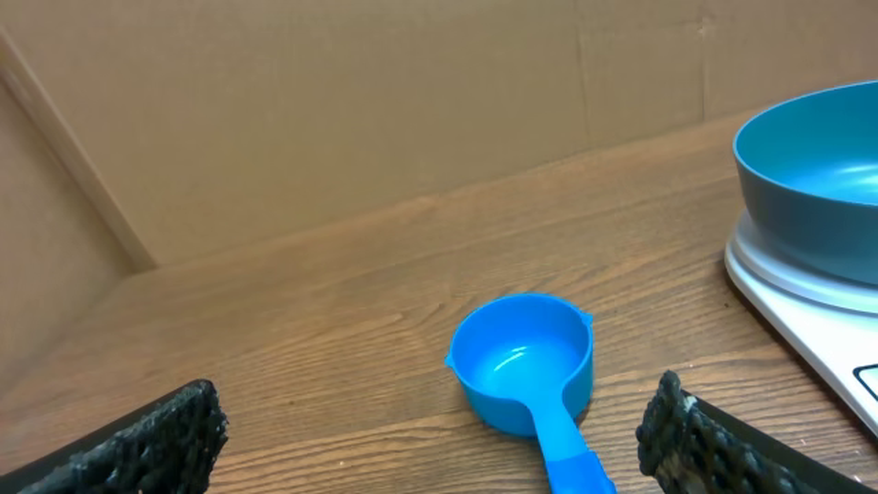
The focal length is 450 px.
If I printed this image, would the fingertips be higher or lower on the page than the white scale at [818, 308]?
Lower.
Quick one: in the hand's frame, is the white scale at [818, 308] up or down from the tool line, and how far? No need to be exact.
3 inches down.
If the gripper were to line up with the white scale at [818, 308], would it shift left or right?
Right.
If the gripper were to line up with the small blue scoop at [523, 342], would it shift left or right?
Right.
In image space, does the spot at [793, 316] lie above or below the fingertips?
Above.
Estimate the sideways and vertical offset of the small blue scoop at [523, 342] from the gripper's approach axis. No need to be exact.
2 inches to the right and 5 inches down.
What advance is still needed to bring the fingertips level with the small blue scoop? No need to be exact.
7 inches.
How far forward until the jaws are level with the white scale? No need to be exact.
6 inches.
